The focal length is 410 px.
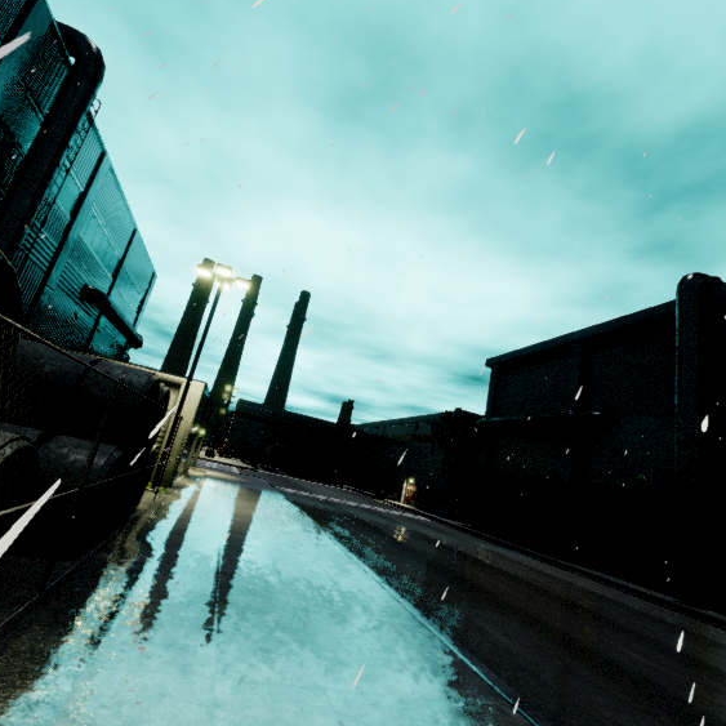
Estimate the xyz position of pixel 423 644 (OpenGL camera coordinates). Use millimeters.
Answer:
(972, -4554, -6804)

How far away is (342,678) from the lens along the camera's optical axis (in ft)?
16.6

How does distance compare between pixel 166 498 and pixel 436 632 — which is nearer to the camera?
pixel 436 632

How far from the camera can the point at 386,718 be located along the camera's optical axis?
445 centimetres

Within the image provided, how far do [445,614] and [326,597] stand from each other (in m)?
3.38

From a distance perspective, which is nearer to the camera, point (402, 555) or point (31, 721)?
point (31, 721)

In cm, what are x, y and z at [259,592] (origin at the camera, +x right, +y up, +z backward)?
(-185, -409, -741)

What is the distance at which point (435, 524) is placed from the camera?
114ft

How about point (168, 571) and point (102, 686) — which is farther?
point (168, 571)

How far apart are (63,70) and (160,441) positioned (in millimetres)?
15672

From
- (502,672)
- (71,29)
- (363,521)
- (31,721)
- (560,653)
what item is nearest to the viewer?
(31,721)

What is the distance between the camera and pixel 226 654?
498 cm

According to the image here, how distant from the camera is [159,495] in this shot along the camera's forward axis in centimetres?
1578

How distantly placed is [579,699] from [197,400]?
17.7 metres

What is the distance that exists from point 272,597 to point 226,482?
2033 cm

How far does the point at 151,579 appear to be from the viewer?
679 cm

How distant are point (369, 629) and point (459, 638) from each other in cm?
253

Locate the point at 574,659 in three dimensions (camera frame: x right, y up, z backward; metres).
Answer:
(4.32, -6.08, -8.68)

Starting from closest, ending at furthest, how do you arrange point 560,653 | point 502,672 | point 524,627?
point 502,672, point 560,653, point 524,627

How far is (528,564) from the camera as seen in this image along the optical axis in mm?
22530

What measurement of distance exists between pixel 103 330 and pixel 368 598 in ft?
90.2

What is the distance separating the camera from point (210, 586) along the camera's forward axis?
23.4 feet

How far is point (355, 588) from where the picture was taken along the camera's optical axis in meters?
9.08
